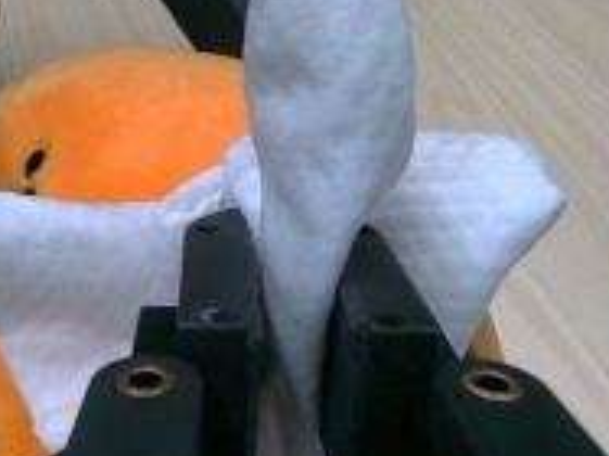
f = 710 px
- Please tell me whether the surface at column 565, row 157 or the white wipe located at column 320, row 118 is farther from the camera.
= surface at column 565, row 157
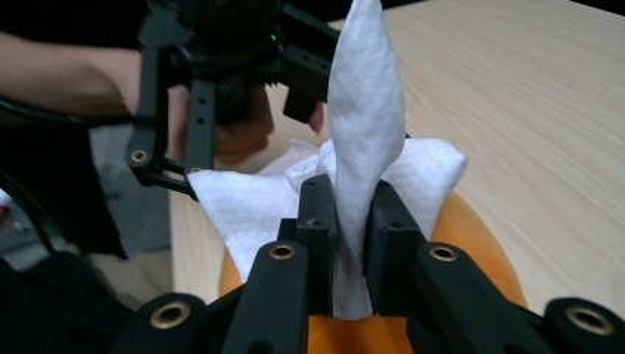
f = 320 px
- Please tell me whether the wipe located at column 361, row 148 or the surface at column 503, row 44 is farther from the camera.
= surface at column 503, row 44
